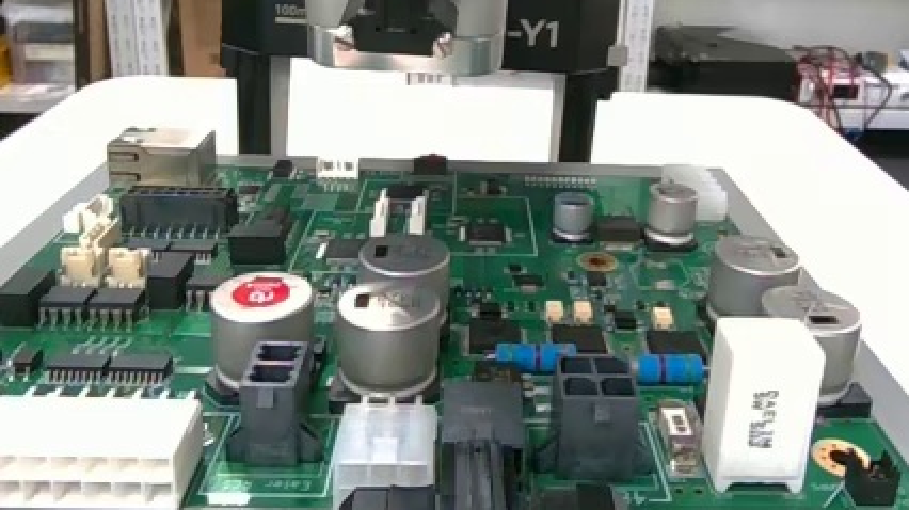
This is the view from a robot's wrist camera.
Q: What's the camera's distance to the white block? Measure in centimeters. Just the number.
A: 13.9
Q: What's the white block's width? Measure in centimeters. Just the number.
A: 1.9
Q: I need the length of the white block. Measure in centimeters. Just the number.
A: 2.8
